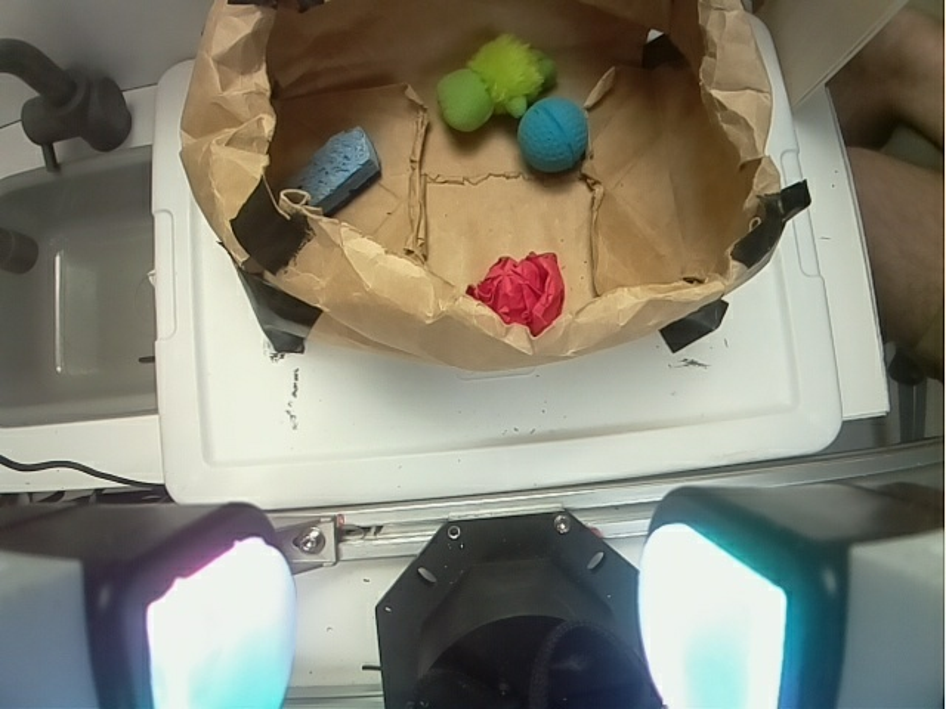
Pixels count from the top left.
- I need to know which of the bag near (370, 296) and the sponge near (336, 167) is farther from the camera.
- the sponge
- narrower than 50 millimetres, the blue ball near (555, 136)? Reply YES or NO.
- YES
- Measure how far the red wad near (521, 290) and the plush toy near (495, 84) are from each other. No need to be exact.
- 124 millimetres
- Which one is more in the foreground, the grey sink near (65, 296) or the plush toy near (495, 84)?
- the plush toy
